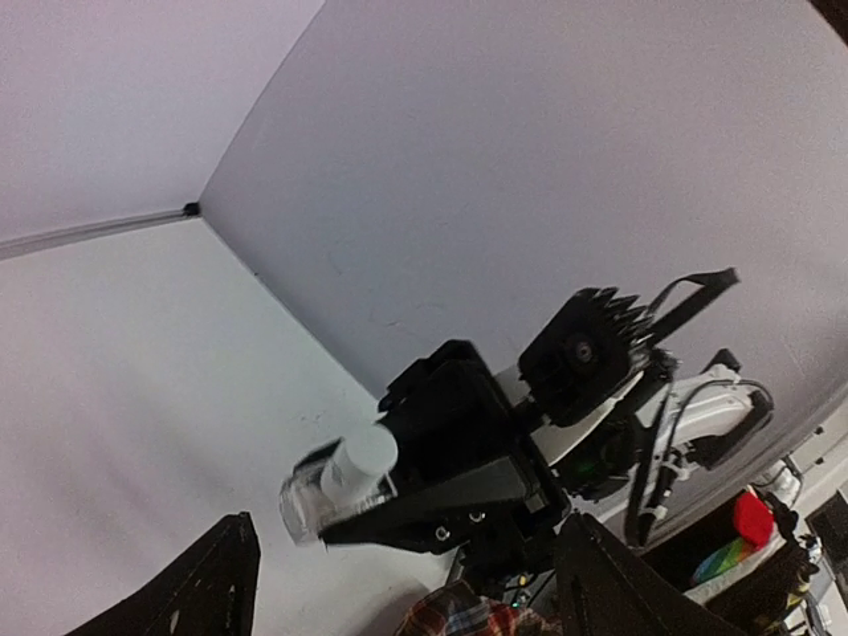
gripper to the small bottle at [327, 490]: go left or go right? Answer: Pretty sure it's left.
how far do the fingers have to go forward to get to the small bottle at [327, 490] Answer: The small bottle at [327, 490]: 28 millimetres.
